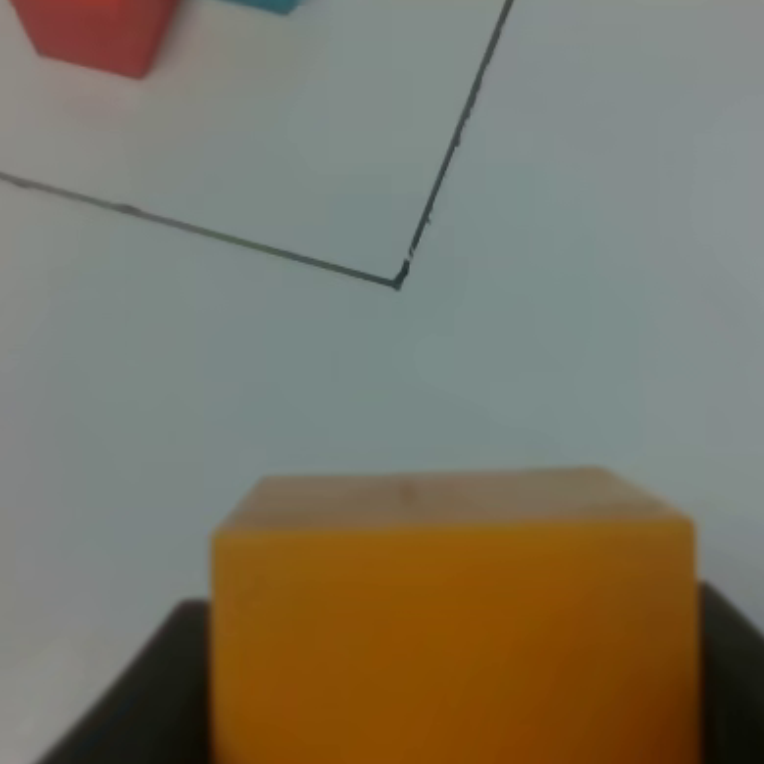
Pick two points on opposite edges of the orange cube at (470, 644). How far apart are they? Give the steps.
True size ≈ 4.2 cm
Edges: (212, 644), (696, 644)
Size in the image = 696 - 212 = 484 px
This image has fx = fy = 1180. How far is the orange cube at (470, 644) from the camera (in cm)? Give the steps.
Distance = focal length * true size / size in the image = 1180 * 4.2 / 484 = 10.2 cm
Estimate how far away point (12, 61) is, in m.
0.41
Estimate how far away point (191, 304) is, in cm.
37.9
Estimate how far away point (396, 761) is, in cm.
10.1
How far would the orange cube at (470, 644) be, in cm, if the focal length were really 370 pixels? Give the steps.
Distance = focal length * true size / size in the image = 370 * 4.2 / 484 = 3.2 cm
